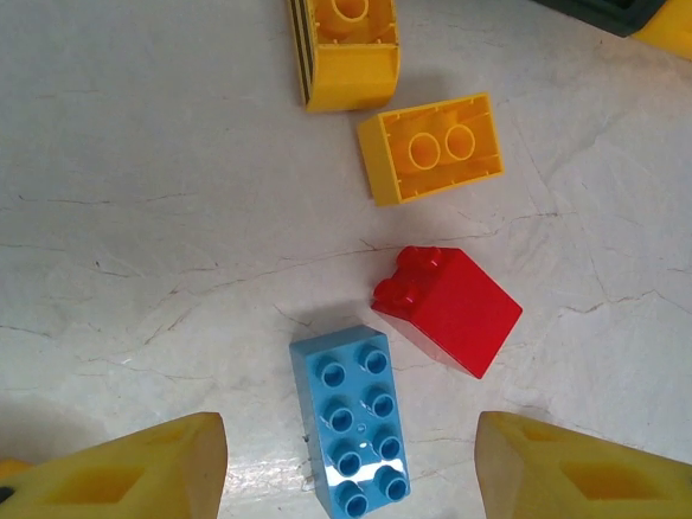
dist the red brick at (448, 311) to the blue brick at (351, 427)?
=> roughly 52 mm
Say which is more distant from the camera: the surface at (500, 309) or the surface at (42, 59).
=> the surface at (500, 309)
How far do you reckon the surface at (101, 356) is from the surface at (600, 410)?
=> roughly 232 mm
